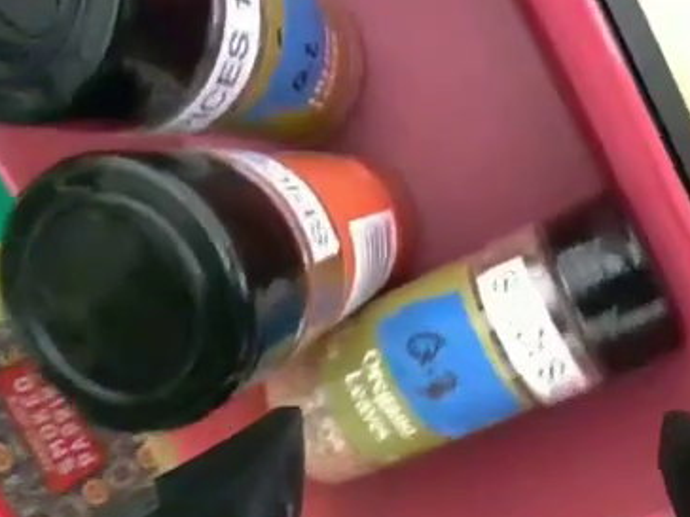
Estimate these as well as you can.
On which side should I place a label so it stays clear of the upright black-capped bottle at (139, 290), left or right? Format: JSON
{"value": "right"}
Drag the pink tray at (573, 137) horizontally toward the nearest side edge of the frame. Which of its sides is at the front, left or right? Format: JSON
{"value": "right"}
